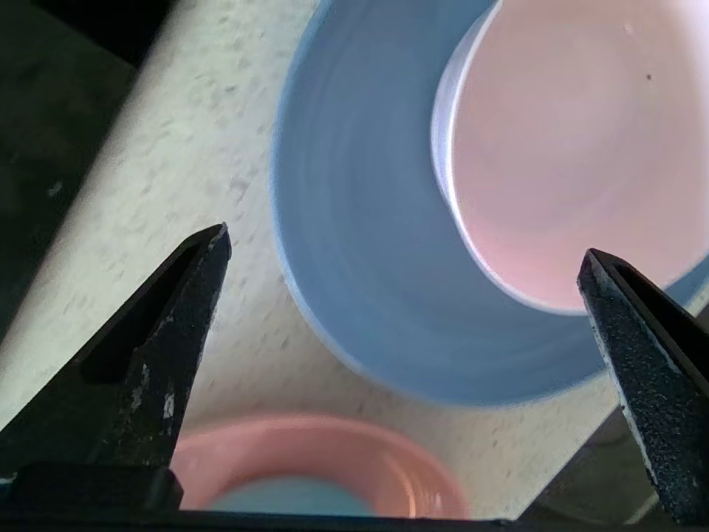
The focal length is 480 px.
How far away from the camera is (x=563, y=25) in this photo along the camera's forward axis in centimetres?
16.4

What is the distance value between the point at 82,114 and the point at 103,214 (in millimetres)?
33

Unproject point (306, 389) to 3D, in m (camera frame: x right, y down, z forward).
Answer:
(-0.021, 0.056, 0.216)

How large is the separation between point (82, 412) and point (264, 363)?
0.142 m

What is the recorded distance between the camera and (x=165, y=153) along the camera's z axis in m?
0.166

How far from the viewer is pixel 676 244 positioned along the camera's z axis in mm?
183

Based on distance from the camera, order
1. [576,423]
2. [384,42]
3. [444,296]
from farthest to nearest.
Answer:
[576,423] → [444,296] → [384,42]

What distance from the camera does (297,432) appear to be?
20.1 cm

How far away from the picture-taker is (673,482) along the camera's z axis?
7.8cm

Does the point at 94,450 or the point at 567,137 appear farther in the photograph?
the point at 567,137

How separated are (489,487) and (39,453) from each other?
26.1cm

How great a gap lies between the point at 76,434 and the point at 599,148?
0.201 m

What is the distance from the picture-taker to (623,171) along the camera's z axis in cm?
19.3

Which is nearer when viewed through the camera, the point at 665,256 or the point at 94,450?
the point at 94,450

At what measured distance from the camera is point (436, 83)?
170 mm

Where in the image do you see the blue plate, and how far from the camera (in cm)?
(360, 259), 18.0 cm

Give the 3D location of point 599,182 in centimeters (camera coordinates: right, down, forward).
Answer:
(10.1, -3.5, 19.7)

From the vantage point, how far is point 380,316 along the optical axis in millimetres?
190
